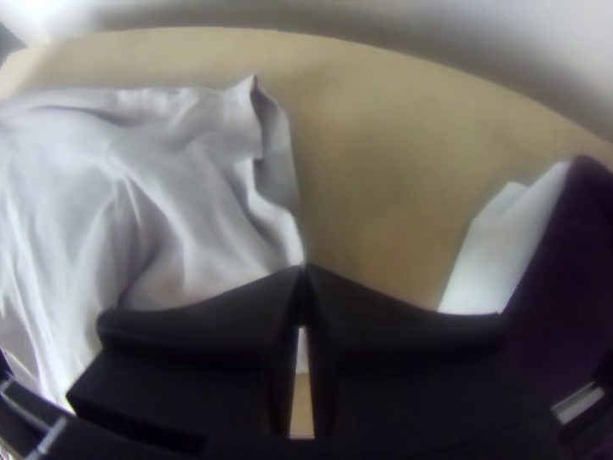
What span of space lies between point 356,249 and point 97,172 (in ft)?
0.55

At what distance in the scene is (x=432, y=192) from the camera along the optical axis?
0.13 meters

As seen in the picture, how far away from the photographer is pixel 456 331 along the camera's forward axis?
3.9 centimetres

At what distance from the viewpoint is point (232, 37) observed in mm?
170

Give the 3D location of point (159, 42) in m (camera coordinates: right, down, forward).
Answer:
(-0.123, -0.151, 0.182)

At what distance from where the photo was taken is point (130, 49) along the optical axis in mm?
188

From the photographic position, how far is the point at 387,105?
0.14 meters

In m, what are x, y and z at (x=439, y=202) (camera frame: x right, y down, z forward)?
(0.065, -0.012, 0.133)

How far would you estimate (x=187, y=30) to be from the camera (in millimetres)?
180

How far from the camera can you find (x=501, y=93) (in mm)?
136

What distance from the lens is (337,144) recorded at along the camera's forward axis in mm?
145

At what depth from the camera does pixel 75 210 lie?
151 mm

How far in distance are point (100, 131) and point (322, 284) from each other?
182 mm

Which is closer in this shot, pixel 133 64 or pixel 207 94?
pixel 207 94

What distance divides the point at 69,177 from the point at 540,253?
0.28m

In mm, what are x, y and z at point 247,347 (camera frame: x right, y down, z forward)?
(-8, 16, 38)

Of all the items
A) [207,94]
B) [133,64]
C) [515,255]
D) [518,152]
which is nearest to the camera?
[515,255]

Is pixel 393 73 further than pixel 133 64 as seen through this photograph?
No

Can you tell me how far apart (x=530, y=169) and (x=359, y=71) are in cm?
11.6

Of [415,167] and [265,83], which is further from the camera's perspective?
[265,83]

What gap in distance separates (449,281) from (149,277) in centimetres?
15.5

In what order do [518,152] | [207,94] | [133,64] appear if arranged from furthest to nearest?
[133,64] → [207,94] → [518,152]

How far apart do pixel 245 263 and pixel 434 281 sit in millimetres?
89
